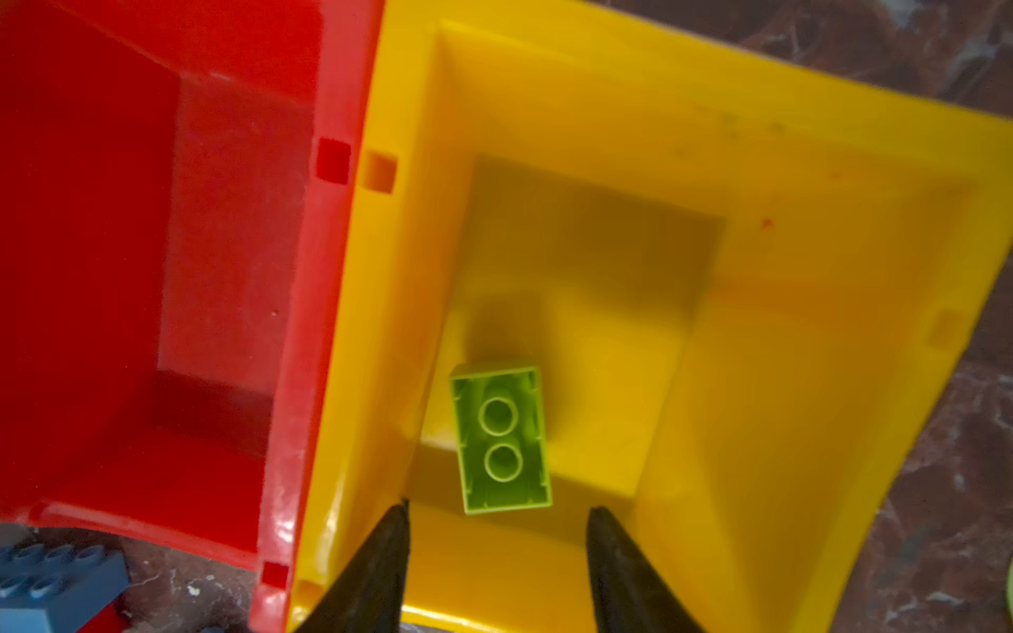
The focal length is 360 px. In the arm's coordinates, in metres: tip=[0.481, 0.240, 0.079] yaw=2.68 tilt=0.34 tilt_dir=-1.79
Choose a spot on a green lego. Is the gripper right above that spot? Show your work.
Green lego: at (494, 392)
Where the gripper would land: (495, 467)
Offset right in the picture ≈ -0.001 m
Offset up in the picture ≈ 0.024 m
Picture right, in the arm's axes = (cos(yaw), sin(yaw)) = (cos(2.68), sin(2.68)) = (-0.895, 0.445)
Picture up, in the arm's axes = (-sin(yaw), cos(yaw)) = (-0.445, -0.895)
Move = offset right * picture right + offset up * picture up = -0.001 * (-0.895, 0.445) + 0.024 * (-0.445, -0.895) = (-0.010, -0.022) m
Target = tip + move = (0.481, 0.240) + (-0.010, -0.022) = (0.471, 0.218) m
Distance to move = sqrt((-0.010)^2 + (-0.022)^2) = 0.024 m
Lined up (within 0.02 m)? 0.024 >= 0.02, so no
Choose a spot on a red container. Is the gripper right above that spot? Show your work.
Red container: at (177, 174)
Where the gripper would land: (495, 467)
Offset right in the picture ≈ -0.133 m
Offset up in the picture ≈ 0.098 m
Picture right, in the arm's axes = (cos(yaw), sin(yaw)) = (cos(2.68), sin(2.68)) = (-0.895, 0.445)
Picture up, in the arm's axes = (-sin(yaw), cos(yaw)) = (-0.445, -0.895)
Move = offset right * picture right + offset up * picture up = -0.133 * (-0.895, 0.445) + 0.098 * (-0.445, -0.895) = (0.075, -0.147) m
Target = tip + move = (0.481, 0.240) + (0.075, -0.147) = (0.556, 0.093) m
Distance to move = sqrt(0.075^2 + (-0.147)^2) = 0.165 m
Lined up (within 0.02 m)? 0.165 >= 0.02, so no
